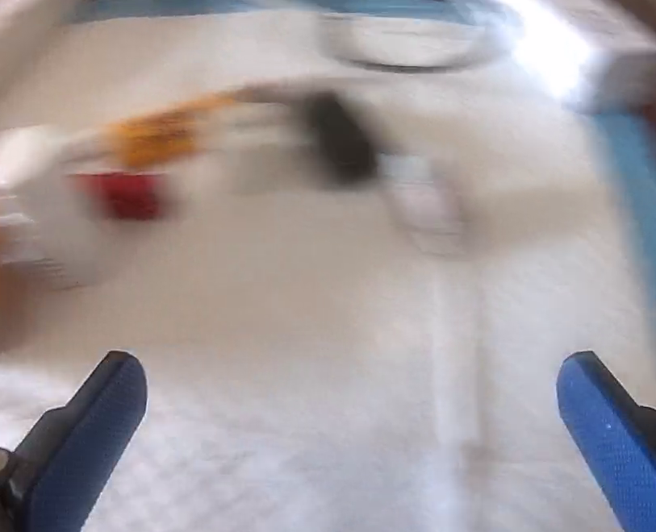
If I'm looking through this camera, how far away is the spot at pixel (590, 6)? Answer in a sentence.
It's about 232 mm away.
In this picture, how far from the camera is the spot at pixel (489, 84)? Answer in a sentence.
The spot at pixel (489, 84) sits about 248 mm away.
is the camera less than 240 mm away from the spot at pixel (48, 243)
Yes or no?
Yes
